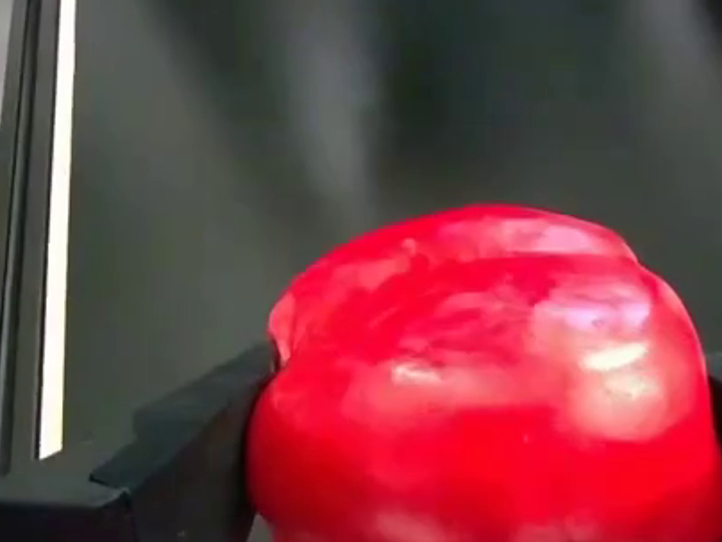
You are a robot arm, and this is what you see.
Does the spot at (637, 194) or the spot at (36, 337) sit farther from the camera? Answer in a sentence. Between the spot at (637, 194) and the spot at (36, 337), the object deeper in the scene is the spot at (36, 337).
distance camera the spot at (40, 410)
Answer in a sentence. The estimated depth of the spot at (40, 410) from the camera is 203 mm.
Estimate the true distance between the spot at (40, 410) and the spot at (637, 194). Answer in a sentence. The distance of the spot at (40, 410) from the spot at (637, 194) is about 207 mm.
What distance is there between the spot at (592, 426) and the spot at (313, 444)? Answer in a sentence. The direct distance between the spot at (592, 426) and the spot at (313, 444) works out to 36 mm.
